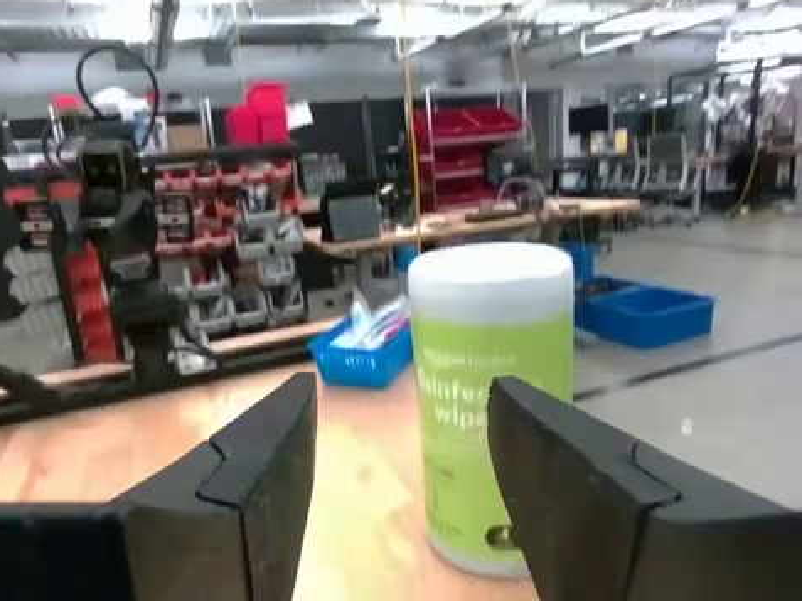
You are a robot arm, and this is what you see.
- physical length of the blue bin at (644, 315) (m): 0.65
- depth at the blue bin at (644, 315) (m): 2.83
